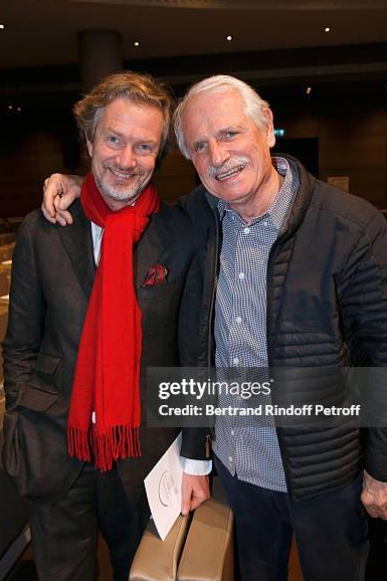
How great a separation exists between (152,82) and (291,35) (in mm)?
7633

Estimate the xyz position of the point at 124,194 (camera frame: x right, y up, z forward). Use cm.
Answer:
(-17, 24, 126)

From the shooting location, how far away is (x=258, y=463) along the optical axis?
4.06 ft

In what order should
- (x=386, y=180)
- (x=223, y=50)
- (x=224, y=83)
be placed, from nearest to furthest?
1. (x=224, y=83)
2. (x=223, y=50)
3. (x=386, y=180)

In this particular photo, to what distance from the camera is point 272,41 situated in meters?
8.24

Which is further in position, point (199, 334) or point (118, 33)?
point (118, 33)

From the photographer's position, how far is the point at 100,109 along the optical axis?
129 cm

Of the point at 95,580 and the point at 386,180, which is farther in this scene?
the point at 386,180

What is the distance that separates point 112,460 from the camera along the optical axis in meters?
1.28

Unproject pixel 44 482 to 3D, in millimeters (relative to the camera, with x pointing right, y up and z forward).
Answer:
(-366, -474, 1254)

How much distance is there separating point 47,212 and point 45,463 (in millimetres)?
627

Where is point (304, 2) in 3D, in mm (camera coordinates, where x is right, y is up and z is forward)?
(1395, 3632, 6469)

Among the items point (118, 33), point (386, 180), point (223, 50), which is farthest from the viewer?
point (386, 180)

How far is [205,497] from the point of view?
1283mm

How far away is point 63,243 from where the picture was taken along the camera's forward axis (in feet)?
4.15

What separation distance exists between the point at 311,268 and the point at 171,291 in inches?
13.7

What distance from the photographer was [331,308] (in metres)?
1.10

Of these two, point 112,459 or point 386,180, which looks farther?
point 386,180

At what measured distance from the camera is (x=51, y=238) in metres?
1.27

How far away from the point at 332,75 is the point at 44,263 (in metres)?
9.32

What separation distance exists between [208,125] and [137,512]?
101 centimetres

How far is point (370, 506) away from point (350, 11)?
23.5 ft

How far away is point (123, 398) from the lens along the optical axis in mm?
1234
